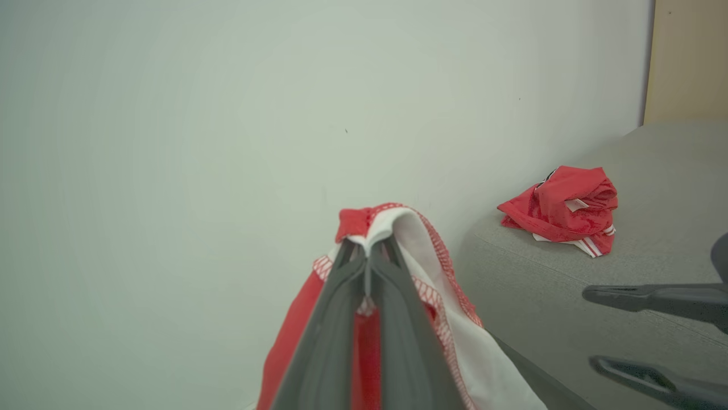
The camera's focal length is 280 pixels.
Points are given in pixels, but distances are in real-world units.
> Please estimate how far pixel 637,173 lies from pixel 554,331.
463 mm.
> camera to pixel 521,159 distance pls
871 mm.
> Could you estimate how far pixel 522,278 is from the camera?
511 mm.
